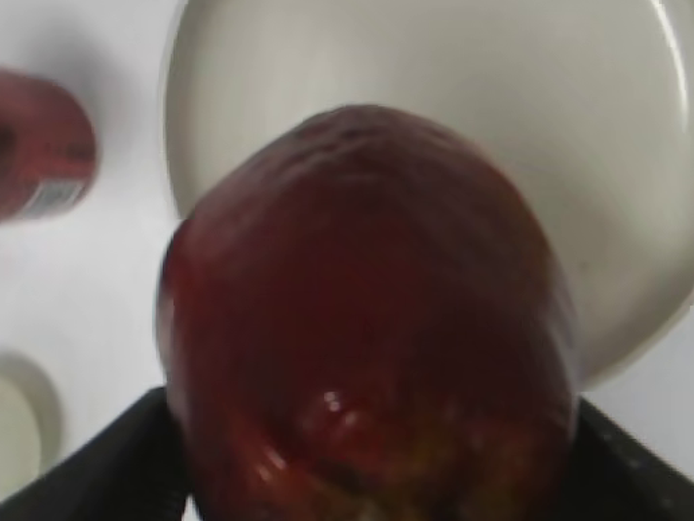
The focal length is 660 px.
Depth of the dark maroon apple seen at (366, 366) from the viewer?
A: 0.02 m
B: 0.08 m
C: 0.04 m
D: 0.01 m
B
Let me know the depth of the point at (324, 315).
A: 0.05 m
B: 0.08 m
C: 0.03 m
B
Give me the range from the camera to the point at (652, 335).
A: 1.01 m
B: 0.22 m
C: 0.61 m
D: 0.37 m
B
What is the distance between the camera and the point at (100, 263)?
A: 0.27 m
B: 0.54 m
A
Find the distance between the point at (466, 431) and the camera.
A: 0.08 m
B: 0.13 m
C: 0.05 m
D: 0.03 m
A
